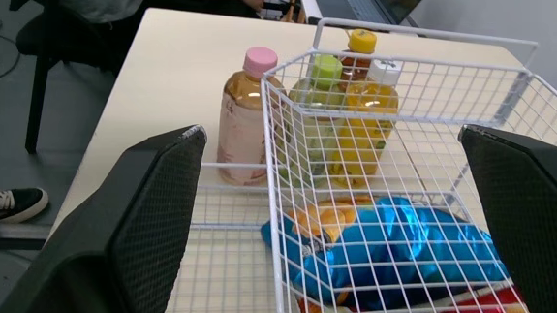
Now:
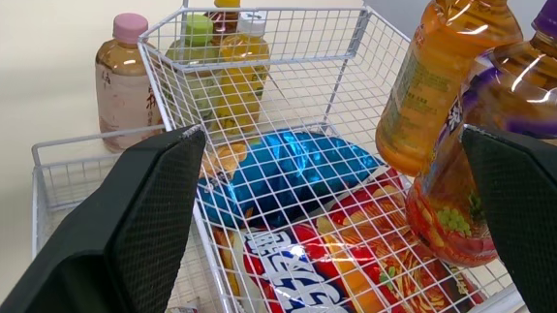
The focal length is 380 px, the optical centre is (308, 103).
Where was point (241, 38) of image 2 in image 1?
[370, 85]
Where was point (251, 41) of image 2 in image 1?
[381, 90]
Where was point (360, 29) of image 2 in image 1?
[515, 94]
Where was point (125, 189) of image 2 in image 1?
on the gripper
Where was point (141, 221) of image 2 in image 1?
on the gripper
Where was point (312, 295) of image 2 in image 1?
out of view
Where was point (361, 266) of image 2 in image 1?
out of view
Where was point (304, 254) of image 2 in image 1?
out of view
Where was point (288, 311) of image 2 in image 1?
out of view
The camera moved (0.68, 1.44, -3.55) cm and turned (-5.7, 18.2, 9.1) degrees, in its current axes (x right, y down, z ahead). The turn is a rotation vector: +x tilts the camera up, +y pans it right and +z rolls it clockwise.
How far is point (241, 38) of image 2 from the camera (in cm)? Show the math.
Match in image 1: (370, 85)
Lens distortion: small
With the camera's turn undone = (370, 85) rotated by (5.7, -18.2, -9.1) degrees = (242, 47)
Parallax in y = 47 - 38 = 9 px, too small to triangulate
Estimated depth: about 39.8 cm
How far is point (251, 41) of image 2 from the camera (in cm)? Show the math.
Match in image 1: (381, 90)
Lens distortion: small
With the camera's turn undone = (381, 90) rotated by (5.7, -18.2, -9.1) degrees = (254, 50)
Parallax in y = 50 - 41 = 9 px, too small to triangulate
Estimated depth: about 40.1 cm
